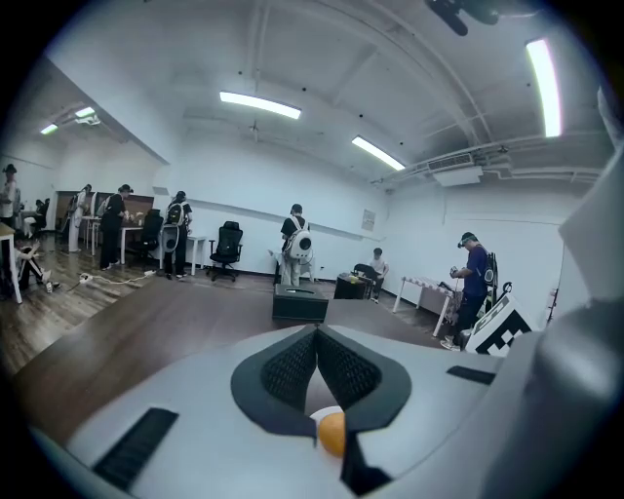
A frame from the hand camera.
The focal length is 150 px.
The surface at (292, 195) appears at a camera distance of 3.475 m.
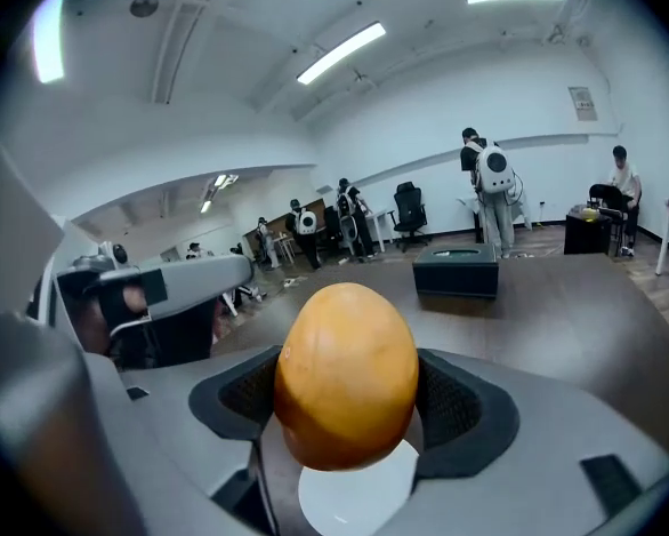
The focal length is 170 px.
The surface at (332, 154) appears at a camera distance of 3.597 m.
